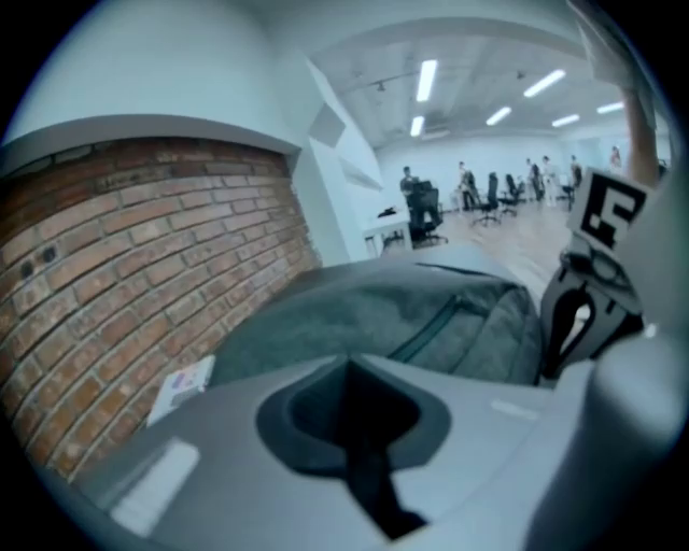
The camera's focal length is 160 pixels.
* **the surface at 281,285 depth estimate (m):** 0.70
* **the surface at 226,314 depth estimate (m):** 0.45
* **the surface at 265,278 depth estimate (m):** 0.62
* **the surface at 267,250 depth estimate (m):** 0.65
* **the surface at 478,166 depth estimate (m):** 3.52
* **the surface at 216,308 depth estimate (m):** 0.42
